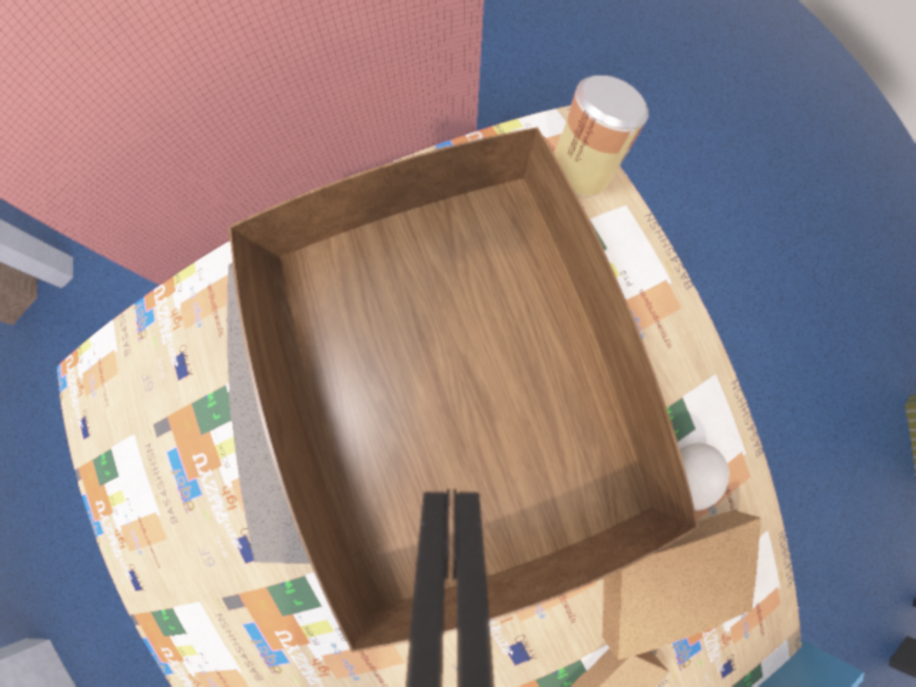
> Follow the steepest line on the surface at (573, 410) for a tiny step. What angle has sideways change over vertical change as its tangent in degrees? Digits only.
90
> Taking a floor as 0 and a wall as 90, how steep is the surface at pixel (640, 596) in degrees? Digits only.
0
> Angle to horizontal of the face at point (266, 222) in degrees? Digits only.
90
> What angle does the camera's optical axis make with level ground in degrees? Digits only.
79
